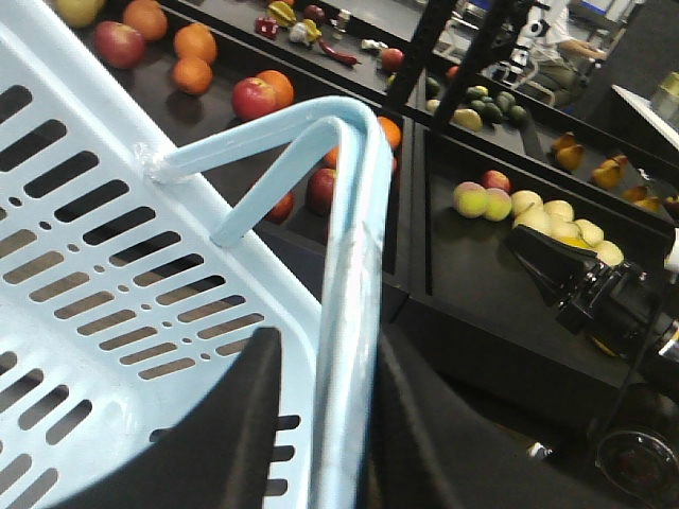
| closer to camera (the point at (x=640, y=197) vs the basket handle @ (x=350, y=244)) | The basket handle @ (x=350, y=244). |
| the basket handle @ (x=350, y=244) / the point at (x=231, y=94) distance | 101.1cm. |
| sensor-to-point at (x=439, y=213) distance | 110.9cm. |
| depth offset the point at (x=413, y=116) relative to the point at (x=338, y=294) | 128.0cm. |
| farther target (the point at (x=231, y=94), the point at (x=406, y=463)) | The point at (x=231, y=94). |
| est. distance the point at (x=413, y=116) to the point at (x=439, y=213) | 39.4cm. |
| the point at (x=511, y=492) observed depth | 7.0cm. |
